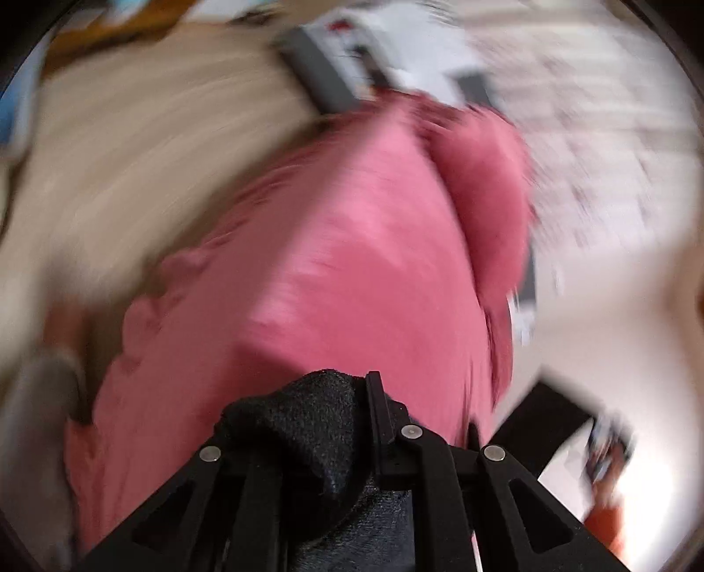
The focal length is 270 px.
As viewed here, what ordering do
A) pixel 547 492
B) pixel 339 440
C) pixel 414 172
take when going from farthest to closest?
pixel 414 172
pixel 339 440
pixel 547 492

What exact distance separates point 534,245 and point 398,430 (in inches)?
77.88

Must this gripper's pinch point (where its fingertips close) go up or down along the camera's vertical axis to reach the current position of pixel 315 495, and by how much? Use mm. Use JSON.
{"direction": "down", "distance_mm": 19}

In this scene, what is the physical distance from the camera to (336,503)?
0.203 ft

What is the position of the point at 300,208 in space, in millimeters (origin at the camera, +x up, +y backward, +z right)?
(73, -192, -37)

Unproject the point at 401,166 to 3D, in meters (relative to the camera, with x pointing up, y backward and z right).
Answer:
(0.193, -0.338, 0.072)

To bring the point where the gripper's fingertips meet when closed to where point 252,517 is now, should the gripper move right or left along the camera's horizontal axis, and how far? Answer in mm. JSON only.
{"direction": "left", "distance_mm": 21}

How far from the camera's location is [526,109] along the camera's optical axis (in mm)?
945

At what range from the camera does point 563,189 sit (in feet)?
3.879

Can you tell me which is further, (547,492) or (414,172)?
(414,172)

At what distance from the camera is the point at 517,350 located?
218.3 cm

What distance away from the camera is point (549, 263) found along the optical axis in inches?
63.35

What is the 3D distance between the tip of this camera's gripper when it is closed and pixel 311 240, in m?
0.092

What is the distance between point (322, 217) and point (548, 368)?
2545mm

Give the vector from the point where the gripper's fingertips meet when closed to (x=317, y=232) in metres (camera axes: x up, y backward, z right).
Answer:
(0.085, -0.049, -0.021)

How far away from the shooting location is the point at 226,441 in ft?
0.232

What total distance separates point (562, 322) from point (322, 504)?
111.60 inches

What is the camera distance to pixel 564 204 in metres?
1.244

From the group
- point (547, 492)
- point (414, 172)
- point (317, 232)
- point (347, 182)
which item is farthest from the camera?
point (414, 172)

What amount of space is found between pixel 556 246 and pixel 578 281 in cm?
53.8

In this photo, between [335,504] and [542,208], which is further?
[542,208]

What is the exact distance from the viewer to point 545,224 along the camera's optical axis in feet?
4.575

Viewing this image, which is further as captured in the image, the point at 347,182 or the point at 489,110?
the point at 489,110

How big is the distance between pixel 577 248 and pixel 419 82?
60.12 inches

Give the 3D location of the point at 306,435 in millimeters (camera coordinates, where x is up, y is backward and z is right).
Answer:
(-37, -71, -12)

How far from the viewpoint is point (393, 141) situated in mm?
349

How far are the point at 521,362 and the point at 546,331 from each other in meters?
0.433
